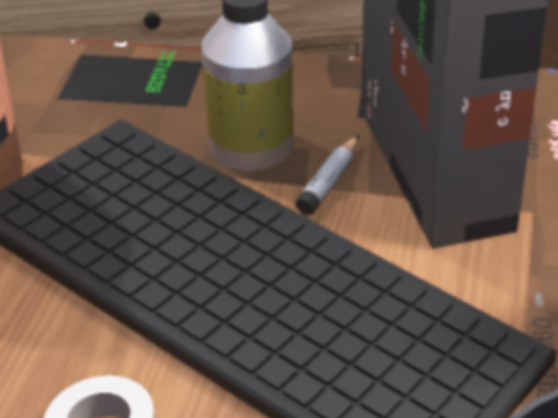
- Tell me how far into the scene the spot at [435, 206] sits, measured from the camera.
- Roughly 0.701 m.
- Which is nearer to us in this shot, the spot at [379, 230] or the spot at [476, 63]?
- The closer one is the spot at [476, 63].
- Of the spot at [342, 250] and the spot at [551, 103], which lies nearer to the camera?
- The spot at [342, 250] is the nearer one.
